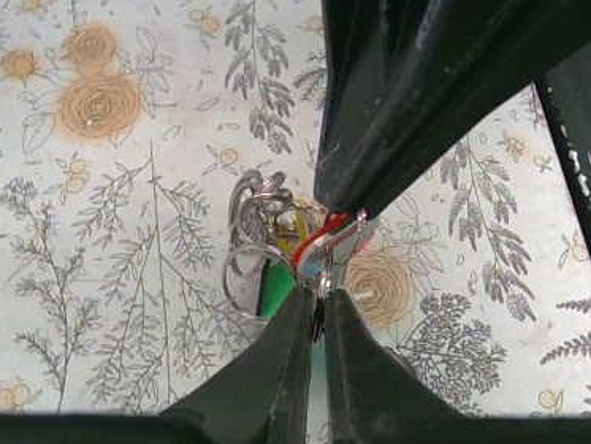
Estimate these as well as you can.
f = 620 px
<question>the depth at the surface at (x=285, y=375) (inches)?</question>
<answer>3.6in</answer>
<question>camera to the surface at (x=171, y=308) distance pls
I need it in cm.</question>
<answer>28.0cm</answer>
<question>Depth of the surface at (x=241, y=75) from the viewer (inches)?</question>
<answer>13.2in</answer>
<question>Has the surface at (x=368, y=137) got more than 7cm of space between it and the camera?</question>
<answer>Yes</answer>
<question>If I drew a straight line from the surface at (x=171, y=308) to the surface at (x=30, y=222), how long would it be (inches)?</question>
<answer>3.3in</answer>
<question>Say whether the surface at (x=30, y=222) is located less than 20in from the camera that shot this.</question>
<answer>Yes</answer>
